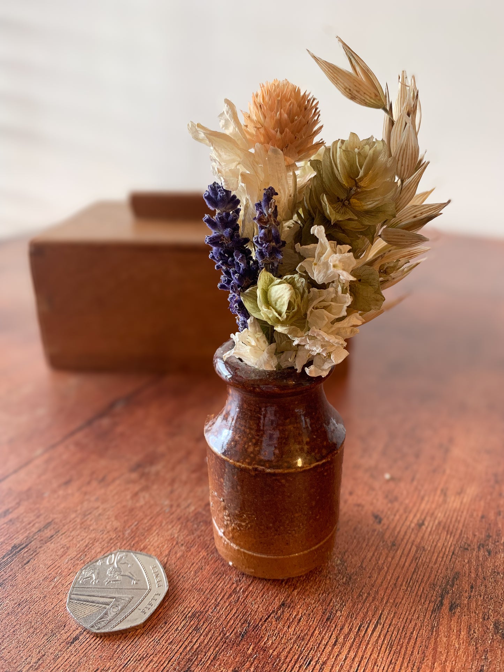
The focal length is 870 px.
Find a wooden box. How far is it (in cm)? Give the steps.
Position in the image: (130, 287)
Endpoints: (34, 279), (227, 295)
Size in the image = sqrt((227 - 34)**2 + (295 - 279)**2) = 194 px
Real size ~ 8.8 cm
Depth = focal length * real size / size in the image = 870 * 8.8 / 194 = 39.5 cm
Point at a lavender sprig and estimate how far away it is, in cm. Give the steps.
Position in the image: (230, 249)
Endpoints: (216, 182), (245, 327)
Size in the image = sqrt((245 - 216)**2 + (327 - 182)**2) = 148 px
Real size ~ 3.7 cm
Depth = focal length * real size / size in the image = 870 * 3.7 / 148 = 21.8 cm
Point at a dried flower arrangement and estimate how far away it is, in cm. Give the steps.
Position in the image: (312, 218)
Endpoints: (283, 366), (347, 46)
Size in the image = sqrt((347 - 283)**2 + (366 - 46)**2) = 326 px
Real size ~ 8.2 cm
Depth = focal length * real size / size in the image = 870 * 8.2 / 326 = 21.9 cm
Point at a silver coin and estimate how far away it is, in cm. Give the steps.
Position in the image: (118, 590)
Endpoints: (70, 612), (163, 570)
Size in the image = sqrt((163 - 70)**2 + (612 - 570)**2) = 102 px
Real size ~ 2.9 cm
Depth = focal length * real size / size in the image = 870 * 2.9 / 102 = 24.7 cm
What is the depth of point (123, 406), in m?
0.36
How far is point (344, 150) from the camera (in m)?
0.21
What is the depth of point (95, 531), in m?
0.27
